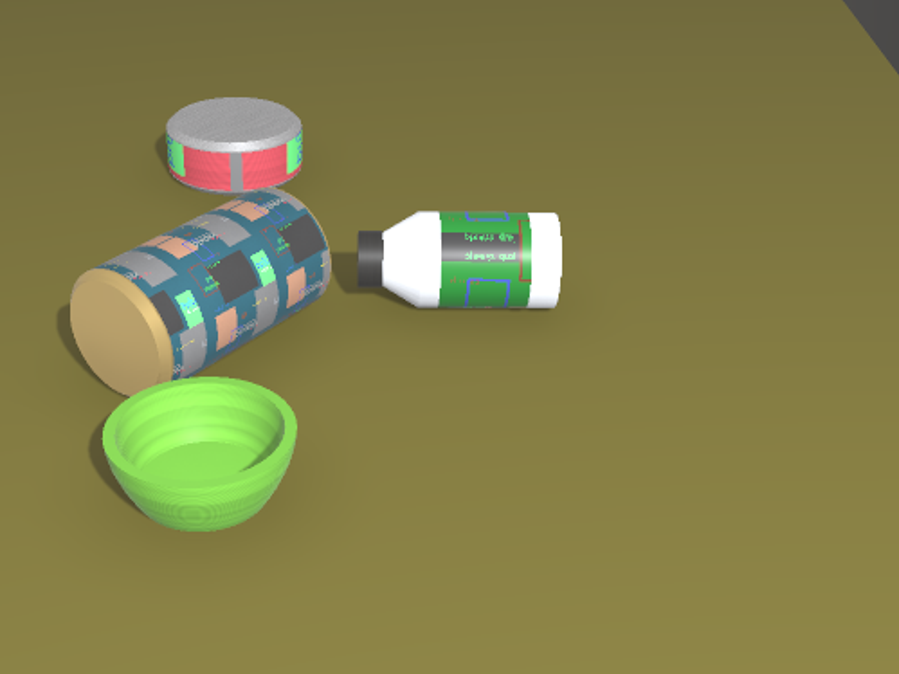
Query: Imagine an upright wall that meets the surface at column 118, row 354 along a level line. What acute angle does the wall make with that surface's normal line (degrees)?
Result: 90°
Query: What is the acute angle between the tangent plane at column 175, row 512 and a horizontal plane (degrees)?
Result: 68°
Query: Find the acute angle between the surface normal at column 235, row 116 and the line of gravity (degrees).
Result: 0°
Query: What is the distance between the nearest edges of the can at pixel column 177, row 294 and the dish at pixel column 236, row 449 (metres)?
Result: 0.014 m
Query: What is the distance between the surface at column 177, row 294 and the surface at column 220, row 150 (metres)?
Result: 0.224 m
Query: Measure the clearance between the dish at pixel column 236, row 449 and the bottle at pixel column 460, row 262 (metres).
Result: 0.123 m
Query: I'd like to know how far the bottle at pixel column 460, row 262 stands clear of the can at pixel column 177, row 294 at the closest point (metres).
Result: 0.015 m
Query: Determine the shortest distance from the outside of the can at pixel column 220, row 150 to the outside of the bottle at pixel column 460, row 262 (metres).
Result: 0.131 m
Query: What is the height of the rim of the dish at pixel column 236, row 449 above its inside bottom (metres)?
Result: 0.025 m
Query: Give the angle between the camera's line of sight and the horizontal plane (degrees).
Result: 31°
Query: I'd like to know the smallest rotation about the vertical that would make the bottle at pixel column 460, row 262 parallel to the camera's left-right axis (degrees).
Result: 4°
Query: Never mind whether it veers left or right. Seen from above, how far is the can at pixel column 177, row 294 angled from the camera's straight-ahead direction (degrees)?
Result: 33°
